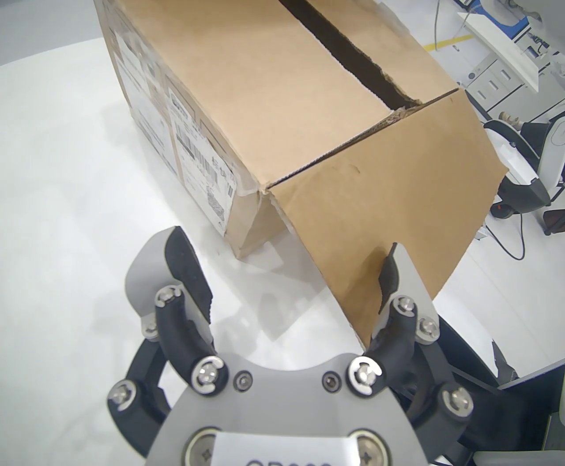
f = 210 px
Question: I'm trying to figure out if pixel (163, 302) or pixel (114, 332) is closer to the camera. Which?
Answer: Pixel (163, 302).

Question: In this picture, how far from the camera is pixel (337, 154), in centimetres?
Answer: 12.9 centimeters.

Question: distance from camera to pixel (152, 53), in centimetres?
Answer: 11.9 centimeters.

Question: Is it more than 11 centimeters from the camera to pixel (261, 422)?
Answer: No.

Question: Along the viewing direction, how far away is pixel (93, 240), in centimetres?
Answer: 20.9 centimeters.

